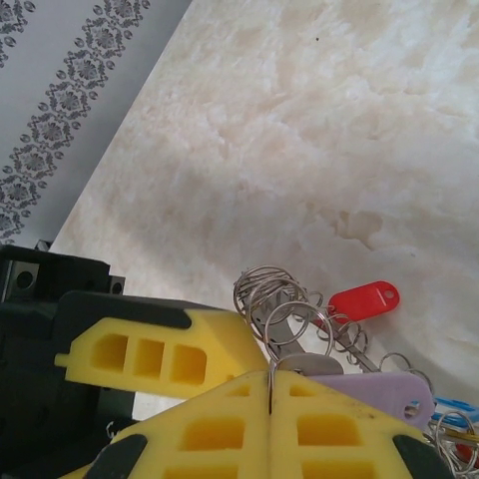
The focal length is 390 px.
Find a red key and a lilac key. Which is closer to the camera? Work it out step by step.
Red key: pixel (364, 299), depth ≈ 26.1 cm
Lilac key: pixel (374, 395), depth ≈ 11.2 cm
Compare the depths: 11.2 < 26.1
Answer: lilac key
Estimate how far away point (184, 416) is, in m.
0.070
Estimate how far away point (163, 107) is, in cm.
57.9
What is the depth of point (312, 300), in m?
0.303
